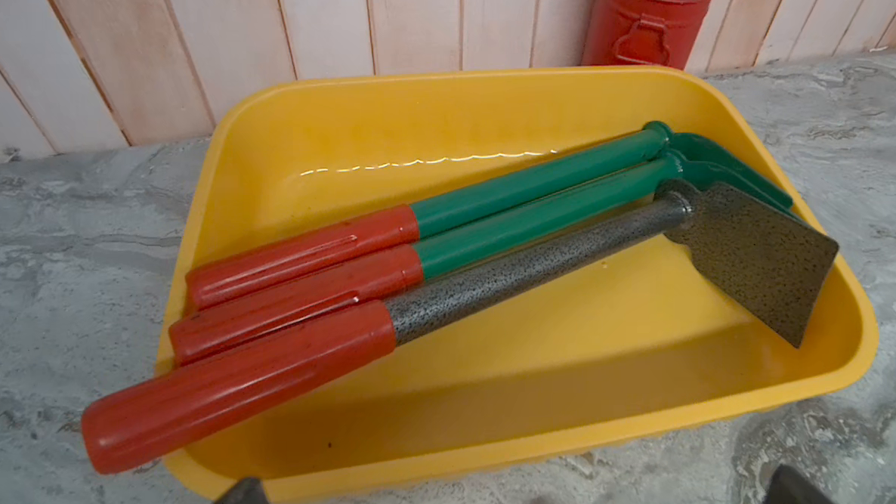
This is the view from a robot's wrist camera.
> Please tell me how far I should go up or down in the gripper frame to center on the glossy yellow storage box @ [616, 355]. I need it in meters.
down by 0.13
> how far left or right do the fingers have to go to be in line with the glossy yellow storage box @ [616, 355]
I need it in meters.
right by 0.06
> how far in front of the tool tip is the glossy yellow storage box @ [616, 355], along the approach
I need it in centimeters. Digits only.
18
